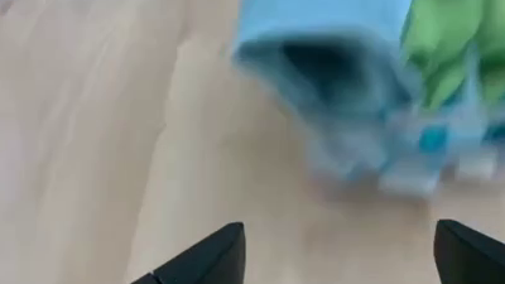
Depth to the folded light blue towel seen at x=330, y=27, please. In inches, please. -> 7.6
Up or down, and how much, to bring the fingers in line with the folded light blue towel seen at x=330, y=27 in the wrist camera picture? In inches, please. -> 2.0 up
